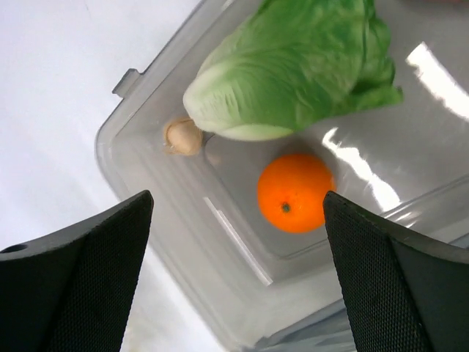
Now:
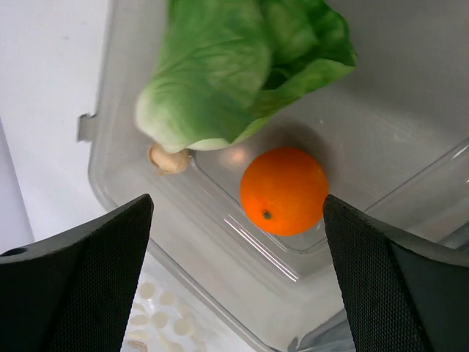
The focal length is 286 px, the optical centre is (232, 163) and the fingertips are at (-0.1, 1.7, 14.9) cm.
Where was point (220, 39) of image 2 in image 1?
[322, 42]
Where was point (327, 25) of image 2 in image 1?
[383, 64]
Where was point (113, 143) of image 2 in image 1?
[142, 106]
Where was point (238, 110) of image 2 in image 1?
[326, 103]
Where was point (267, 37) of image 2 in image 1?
[361, 53]
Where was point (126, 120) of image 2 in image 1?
[166, 89]
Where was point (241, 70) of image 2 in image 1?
[335, 72]
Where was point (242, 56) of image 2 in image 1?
[339, 61]
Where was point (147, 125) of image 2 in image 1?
[196, 97]
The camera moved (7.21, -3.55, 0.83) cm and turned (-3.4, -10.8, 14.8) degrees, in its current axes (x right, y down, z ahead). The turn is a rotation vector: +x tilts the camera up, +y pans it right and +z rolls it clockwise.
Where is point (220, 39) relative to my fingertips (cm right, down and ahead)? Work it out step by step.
Match in image 1: (322, 42)
Lens distortion: small
With the camera's turn undone = (322, 42) rotated by (3.4, 10.8, -14.8) degrees = (348, -17)
Shift in x = 348 - 220 = 128 px
Pixels from centre = 348 - 232 = 116 px
Depth = (focal length * move right - pixels from centre * move ahead) / shift = (286 * 7.21 - 116 * 0.83) / 128 = (2062.06 - 96.28) / 128 = 1965.78 / 128 = 15.4 cm
Right of the camera = (x - centre x) * depth / focal length = (220 - 232) * 15.4 / 286 = -0.6 cm
Down from the camera = (y - centre y) * depth / focal length = (39 - 163) * 15.4 / 286 = -6.7 cm
From the fingertips = (right, down, depth) - fingertips = (-0.6, -6.7, 15.4) - (-0.1, 1.7, 14.9) = (-0.5, -8.4, 0.5) cm
If I closed now, would that point be between the fingertips? no
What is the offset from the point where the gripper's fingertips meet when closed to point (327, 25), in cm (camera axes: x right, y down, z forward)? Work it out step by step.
Match in image 1: (383, 64)
Lens distortion: small
With the camera's turn undone = (383, 64) rotated by (3.4, 10.8, -14.8) degrees = (426, -18)
Shift in x = 426 - 327 = 99 px
Pixels from centre = 426 - 232 = 194 px
Depth = (focal length * move right - pixels from centre * move ahead) / shift = (286 * 7.21 - 194 * 0.83) / 99 = (2062.06 - 161.02) / 99 = 1901.04 / 99 = 19.2 cm
Right of the camera = (x - centre x) * depth / focal length = (327 - 232) * 19.2 / 286 = 6.4 cm
Down from the camera = (y - centre y) * depth / focal length = (25 - 163) * 19.2 / 286 = -9.3 cm
From the fingertips = (right, down, depth) - fingertips = (6.4, -9.3, 19.2) - (-0.1, 1.7, 14.9) = (6.5, -11.0, 4.3) cm
If I closed now, would that point be between the fingertips? no
